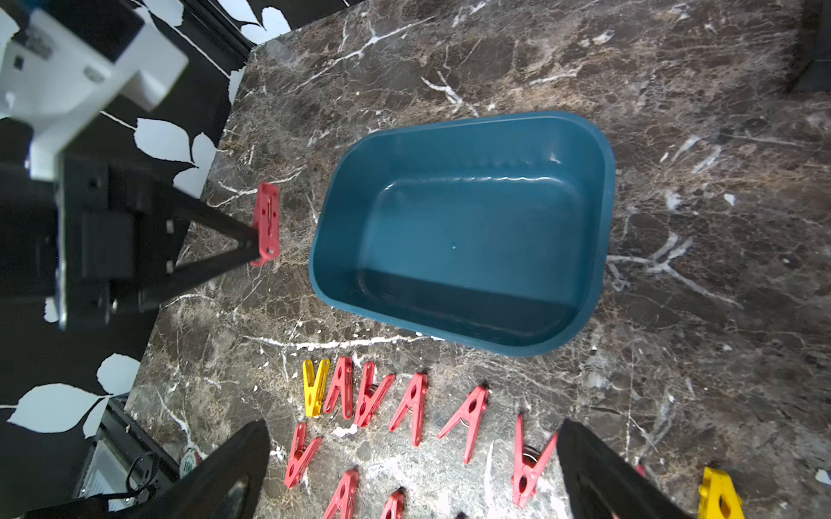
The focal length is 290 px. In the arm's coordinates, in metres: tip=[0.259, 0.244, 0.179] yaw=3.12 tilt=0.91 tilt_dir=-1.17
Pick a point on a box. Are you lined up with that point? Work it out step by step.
Box: pixel (463, 234)
Where the gripper would land if lowered vertically: (509, 400)
Error right in the image ≈ -0.029 m
Error up in the image ≈ 0.139 m
Image right, in the arm's axes = (cos(yaw), sin(yaw)) = (cos(3.12), sin(3.12)) = (-1.000, 0.022)
Image up, in the arm's axes = (-sin(yaw), cos(yaw)) = (-0.022, -1.000)
Move = error right × image right + error up × image up = -0.029 × (-1.000, 0.022) + 0.139 × (-0.022, -1.000) = (0.026, -0.140) m
Goal = tip + move = (0.259, 0.244) + (0.026, -0.140) = (0.285, 0.104) m
Length of the move = √(0.026² + (-0.140)²) = 0.142 m
Lined up (within 0.02 m)? 0.142 ≥ 0.02, so no
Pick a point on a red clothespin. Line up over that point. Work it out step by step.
Red clothespin: pixel (266, 222)
Where the gripper would land if lowered vertically: (509, 400)
Error right in the image ≈ -0.128 m
Error up in the image ≈ 0.111 m
Image right, in the arm's axes = (cos(yaw), sin(yaw)) = (cos(3.12), sin(3.12)) = (-1.000, 0.022)
Image up, in the arm's axes = (-sin(yaw), cos(yaw)) = (-0.022, -1.000)
Move = error right × image right + error up × image up = -0.128 × (-1.000, 0.022) + 0.111 × (-0.022, -1.000) = (0.126, -0.114) m
Goal = tip + move = (0.259, 0.244) + (0.126, -0.114) = (0.385, 0.130) m
Length of the move = √(0.126² + (-0.114)²) = 0.170 m
Already lined up (within 0.02 m)? 0.170 ≥ 0.02, so no
